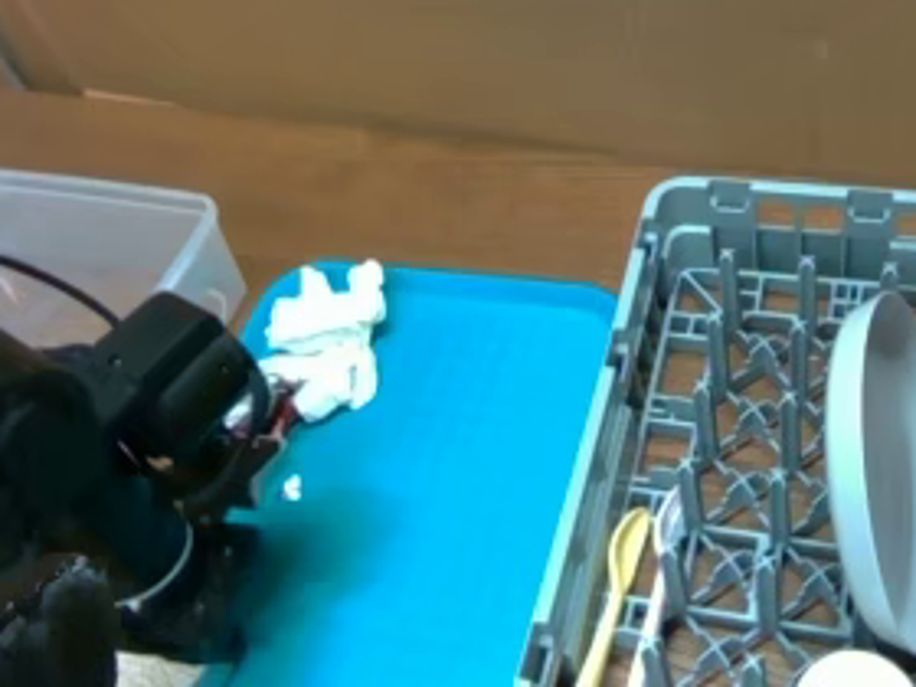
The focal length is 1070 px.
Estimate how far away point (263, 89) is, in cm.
101.8
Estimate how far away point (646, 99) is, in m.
0.869
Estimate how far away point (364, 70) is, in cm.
95.1
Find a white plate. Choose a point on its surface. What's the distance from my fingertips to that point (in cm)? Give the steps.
Where the fingertips would meet: at (606, 613), depth: about 9.5 cm
White plate: at (884, 328), depth: about 55.0 cm
Ahead = object depth - fingertip depth = 55.0 - 9.5 = 45.5 cm
Right of the fingertips: about 14.3 cm
Down from the fingertips: about 2.0 cm
Straight-line distance = sqrt(ahead^2 + right^2 + down^2) = sqrt(45.5^2 + 14.3^2 + 2.0^2) = 47.7 cm
